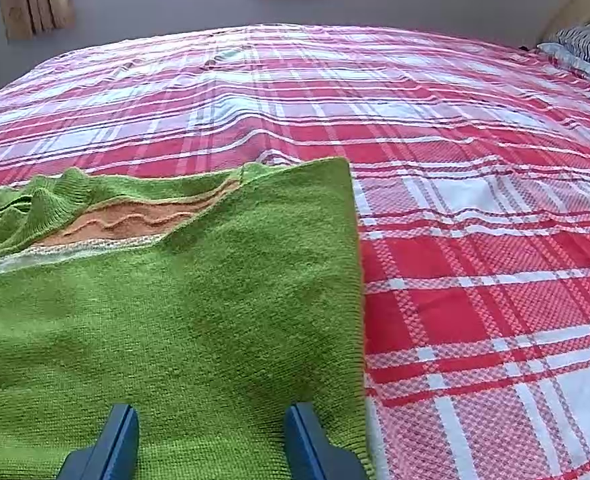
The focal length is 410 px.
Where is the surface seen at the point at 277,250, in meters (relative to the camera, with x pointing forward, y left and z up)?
(0.166, 0.007, -0.004)

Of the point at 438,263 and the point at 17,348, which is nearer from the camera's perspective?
the point at 17,348

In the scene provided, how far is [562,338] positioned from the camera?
0.159 meters

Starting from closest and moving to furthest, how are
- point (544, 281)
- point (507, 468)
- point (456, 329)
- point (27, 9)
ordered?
point (507, 468)
point (456, 329)
point (544, 281)
point (27, 9)

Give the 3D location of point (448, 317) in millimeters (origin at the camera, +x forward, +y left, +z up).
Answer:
(169, -68, -31)

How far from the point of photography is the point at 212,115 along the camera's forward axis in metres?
0.369

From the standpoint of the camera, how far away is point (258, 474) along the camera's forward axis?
3.88 inches

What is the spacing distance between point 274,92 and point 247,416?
385 mm

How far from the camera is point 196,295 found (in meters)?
0.156

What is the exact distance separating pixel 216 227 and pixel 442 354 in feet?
0.364

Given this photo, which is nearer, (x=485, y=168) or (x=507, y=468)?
(x=507, y=468)

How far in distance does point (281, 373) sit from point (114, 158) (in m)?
0.250

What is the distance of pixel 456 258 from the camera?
0.203 m

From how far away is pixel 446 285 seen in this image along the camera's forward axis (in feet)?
0.610

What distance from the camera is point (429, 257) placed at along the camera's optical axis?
0.202 meters

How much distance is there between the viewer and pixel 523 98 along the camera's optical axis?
50.8 cm

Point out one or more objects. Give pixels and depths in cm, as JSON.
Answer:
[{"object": "green knitted sweater", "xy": [44, 330], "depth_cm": 14.1}]

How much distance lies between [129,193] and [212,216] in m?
0.081
